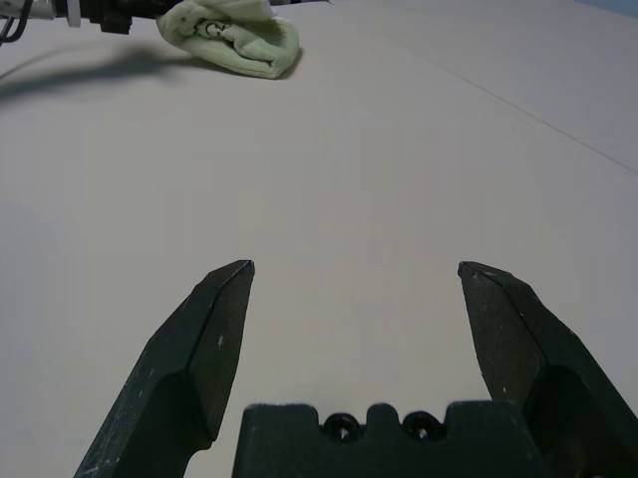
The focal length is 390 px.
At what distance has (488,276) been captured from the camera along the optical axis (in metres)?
0.104

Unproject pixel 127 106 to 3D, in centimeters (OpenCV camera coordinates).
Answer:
(-18.2, -13.0, 37.9)

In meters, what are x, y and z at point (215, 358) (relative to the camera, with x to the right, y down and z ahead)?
(-0.023, 0.027, 0.090)

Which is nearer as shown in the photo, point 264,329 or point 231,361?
point 231,361

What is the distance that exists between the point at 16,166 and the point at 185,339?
29.7 centimetres

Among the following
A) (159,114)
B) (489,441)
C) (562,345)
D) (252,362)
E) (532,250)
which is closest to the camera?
(489,441)

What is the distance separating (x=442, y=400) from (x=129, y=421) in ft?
0.507

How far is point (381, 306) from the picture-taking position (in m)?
0.220

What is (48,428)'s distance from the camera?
15.9 cm

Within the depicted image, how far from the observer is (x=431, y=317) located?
21.8 cm

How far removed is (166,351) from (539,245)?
0.264m

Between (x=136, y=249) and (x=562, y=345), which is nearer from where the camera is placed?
(x=562, y=345)

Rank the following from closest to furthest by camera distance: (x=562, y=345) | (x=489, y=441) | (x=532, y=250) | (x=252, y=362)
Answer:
(x=489, y=441) < (x=562, y=345) < (x=252, y=362) < (x=532, y=250)

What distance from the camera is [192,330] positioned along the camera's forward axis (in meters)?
0.084

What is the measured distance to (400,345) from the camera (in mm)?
203

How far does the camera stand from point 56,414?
0.163 meters

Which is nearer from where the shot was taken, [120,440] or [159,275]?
[120,440]

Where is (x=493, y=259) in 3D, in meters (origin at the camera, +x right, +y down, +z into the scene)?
(0.117, 0.013, 0.254)

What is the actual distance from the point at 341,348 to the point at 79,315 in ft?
0.443

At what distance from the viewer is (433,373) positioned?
0.193 metres

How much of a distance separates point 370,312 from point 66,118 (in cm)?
32.6

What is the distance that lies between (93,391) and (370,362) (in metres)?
0.127

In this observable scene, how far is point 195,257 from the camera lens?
23.5 cm
